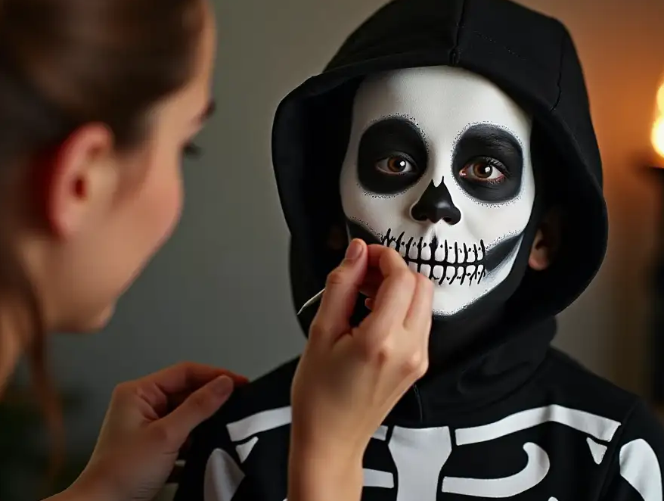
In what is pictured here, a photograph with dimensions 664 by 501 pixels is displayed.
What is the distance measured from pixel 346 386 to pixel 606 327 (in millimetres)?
1614

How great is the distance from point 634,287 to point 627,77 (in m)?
0.46

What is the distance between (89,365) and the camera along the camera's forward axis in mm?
2314

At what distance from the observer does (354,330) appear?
731mm

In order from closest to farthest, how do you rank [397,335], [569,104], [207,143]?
[397,335] → [569,104] → [207,143]

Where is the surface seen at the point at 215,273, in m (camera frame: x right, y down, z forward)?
(-0.27, 0.05, 2.27)

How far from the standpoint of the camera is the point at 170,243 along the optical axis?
2265mm

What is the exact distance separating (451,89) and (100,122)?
47 cm

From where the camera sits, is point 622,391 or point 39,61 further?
point 622,391

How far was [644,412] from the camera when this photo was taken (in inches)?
37.9

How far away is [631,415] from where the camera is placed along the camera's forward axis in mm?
951

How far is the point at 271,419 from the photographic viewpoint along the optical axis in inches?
38.7

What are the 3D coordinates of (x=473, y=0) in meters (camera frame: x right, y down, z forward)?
(0.13, -0.24, 0.94)

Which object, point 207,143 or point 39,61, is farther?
point 207,143

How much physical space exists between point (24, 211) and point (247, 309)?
5.69 feet

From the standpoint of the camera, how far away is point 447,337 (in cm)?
96

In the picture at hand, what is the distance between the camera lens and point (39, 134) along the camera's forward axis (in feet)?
1.69

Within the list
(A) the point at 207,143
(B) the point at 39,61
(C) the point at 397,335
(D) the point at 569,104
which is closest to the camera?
(B) the point at 39,61

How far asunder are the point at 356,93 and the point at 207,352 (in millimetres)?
1396

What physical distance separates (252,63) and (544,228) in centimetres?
130

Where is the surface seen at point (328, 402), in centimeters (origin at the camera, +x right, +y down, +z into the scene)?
(0, 11, 71)

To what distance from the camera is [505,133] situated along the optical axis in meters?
0.93

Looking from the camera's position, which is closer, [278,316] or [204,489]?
[204,489]
